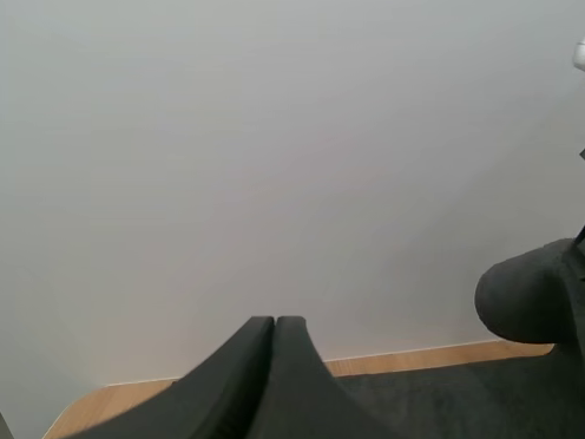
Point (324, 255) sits 53 cm from the camera.
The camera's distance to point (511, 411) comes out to 45 cm.
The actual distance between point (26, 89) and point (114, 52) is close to 10 cm.
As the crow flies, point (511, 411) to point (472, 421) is 4 cm.
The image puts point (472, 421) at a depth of 44 cm.
